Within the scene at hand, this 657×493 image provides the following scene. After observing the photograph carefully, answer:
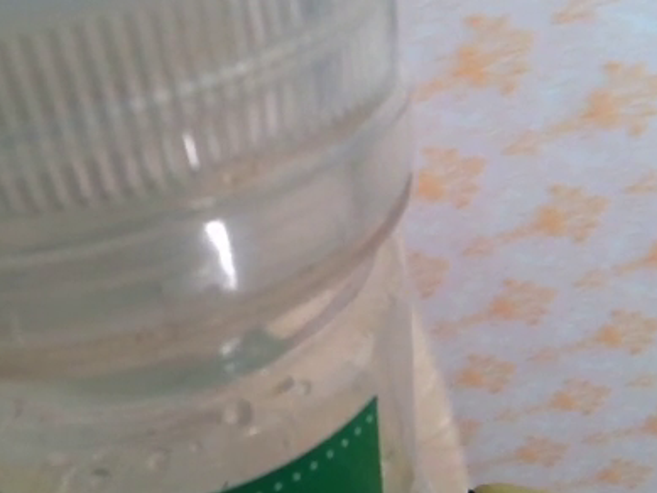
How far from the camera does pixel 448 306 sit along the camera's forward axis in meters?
0.570

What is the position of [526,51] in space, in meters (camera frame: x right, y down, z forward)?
(0.120, -0.119, 0.423)

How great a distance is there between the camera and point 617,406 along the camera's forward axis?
2.111 ft

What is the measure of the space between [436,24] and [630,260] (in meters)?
0.248

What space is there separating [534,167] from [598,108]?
0.055m

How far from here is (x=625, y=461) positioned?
2.304 feet

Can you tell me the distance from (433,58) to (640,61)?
124mm

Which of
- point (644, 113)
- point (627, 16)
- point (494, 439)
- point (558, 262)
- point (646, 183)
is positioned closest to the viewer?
point (627, 16)

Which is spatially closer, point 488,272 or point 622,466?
point 488,272

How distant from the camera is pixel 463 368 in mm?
620

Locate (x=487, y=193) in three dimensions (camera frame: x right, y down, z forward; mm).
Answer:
(113, -38, 492)

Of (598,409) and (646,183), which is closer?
(646,183)

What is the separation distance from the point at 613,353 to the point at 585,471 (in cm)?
19.0

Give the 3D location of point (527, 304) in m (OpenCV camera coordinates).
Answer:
(0.163, 0.048, 0.564)

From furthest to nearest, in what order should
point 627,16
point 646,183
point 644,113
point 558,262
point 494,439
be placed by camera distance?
point 494,439
point 558,262
point 646,183
point 644,113
point 627,16

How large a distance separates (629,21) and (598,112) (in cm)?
6.0

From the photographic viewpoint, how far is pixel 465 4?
0.405m

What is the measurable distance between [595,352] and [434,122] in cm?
27.6

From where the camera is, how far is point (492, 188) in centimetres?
49.0

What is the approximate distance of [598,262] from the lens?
1.740ft

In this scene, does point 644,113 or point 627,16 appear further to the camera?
point 644,113

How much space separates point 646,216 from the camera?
50.1cm

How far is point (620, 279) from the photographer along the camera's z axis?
541 millimetres
